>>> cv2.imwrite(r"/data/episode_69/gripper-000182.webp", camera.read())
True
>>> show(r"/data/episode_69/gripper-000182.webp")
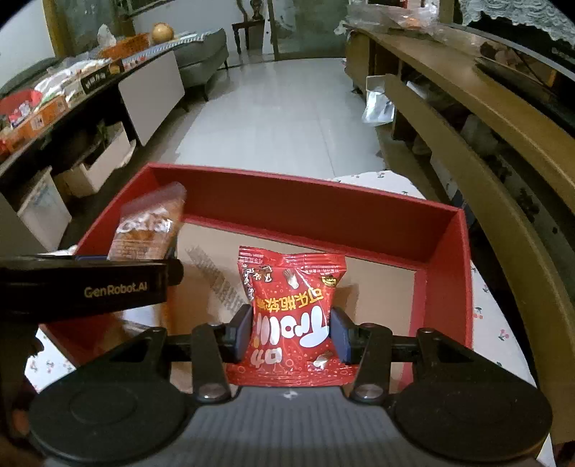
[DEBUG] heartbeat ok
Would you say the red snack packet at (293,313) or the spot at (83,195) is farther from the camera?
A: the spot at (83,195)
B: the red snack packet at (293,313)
A
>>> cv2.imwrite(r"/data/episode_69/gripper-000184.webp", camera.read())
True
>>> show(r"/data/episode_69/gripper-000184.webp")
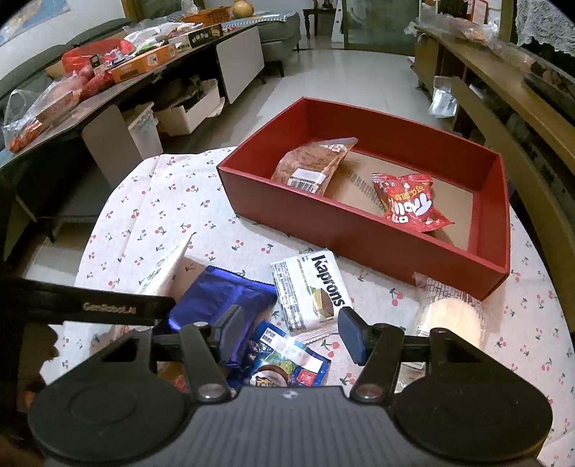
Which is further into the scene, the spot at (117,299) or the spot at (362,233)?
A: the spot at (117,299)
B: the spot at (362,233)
B
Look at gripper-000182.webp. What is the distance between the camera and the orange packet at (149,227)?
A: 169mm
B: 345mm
A
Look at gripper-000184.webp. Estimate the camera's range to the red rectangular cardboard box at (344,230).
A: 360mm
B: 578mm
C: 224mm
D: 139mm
C
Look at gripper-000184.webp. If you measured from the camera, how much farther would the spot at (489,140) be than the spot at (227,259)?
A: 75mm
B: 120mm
B
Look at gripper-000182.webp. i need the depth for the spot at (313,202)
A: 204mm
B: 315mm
A
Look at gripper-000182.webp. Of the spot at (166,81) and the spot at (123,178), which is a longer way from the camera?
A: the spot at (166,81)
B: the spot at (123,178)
A
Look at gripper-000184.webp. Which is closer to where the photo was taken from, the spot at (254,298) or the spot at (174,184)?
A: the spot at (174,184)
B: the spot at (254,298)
B
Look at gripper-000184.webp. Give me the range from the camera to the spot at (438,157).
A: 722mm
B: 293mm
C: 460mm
B
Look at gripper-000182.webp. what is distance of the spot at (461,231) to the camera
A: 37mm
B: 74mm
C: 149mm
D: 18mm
C
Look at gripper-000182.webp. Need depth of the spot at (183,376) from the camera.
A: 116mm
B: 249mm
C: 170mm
C
